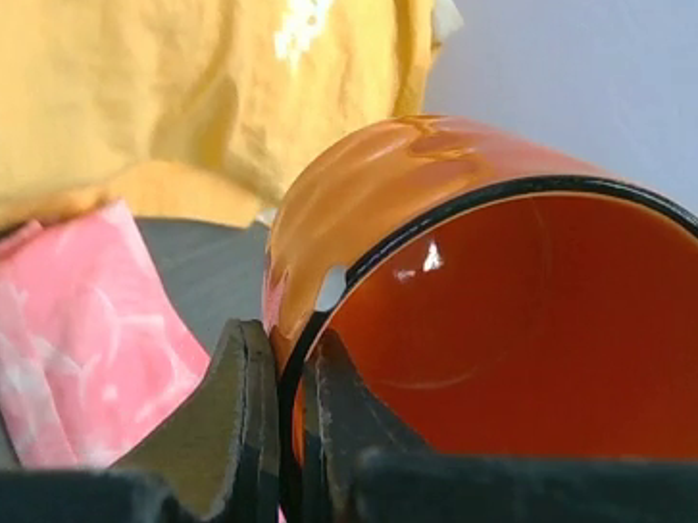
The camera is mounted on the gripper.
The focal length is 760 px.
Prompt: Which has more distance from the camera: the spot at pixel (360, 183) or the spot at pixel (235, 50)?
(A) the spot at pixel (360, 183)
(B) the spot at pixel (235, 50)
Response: B

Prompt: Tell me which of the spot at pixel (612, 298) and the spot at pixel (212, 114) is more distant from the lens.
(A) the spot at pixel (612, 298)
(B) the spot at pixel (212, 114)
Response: B

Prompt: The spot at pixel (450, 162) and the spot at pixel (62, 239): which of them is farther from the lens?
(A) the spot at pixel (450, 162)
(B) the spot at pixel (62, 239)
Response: B

